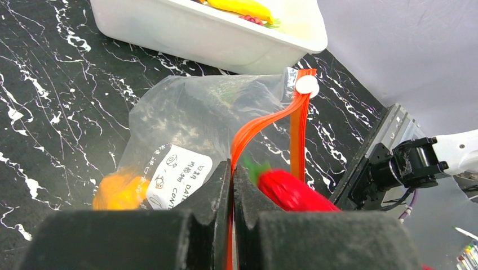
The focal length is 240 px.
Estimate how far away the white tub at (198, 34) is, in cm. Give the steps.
Physical size: about 39.1 cm
Edges: (110, 37), (327, 37)
Size in the image = 327 - 110 = 217 px
Depth = focal length * physical size / size in the image = 240 * 39.1 / 217 = 43.2 cm
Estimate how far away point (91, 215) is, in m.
0.03
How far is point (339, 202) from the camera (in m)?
0.49
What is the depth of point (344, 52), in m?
0.70
